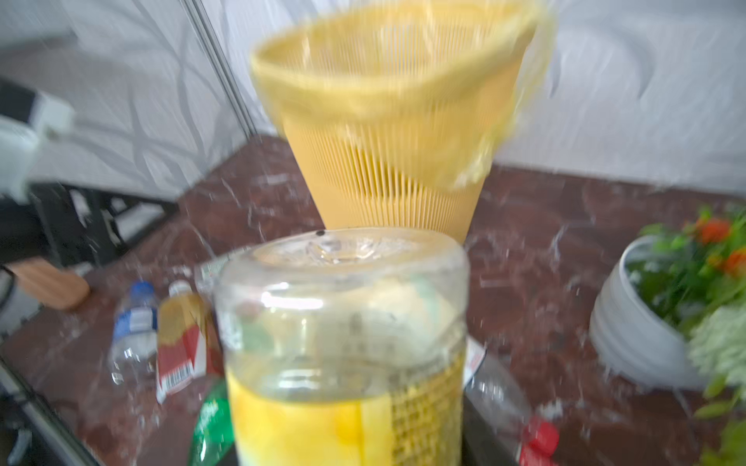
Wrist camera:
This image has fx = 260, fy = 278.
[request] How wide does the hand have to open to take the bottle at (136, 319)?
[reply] 2 inches.
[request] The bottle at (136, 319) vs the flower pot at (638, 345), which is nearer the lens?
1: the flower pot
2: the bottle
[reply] 1
